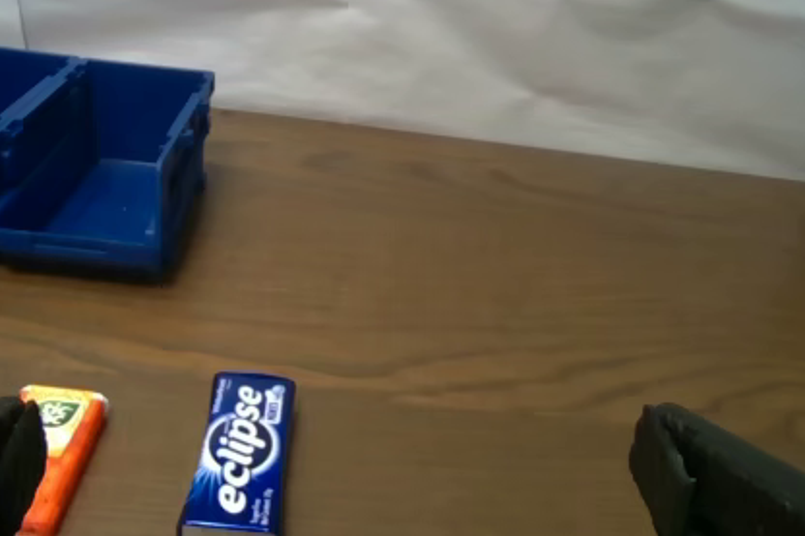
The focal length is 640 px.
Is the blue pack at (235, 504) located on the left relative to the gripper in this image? Yes.
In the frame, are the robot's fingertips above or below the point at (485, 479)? Above.
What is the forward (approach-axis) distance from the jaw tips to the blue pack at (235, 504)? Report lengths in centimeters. Around 8.6 cm.
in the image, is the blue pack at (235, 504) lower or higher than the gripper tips Lower.
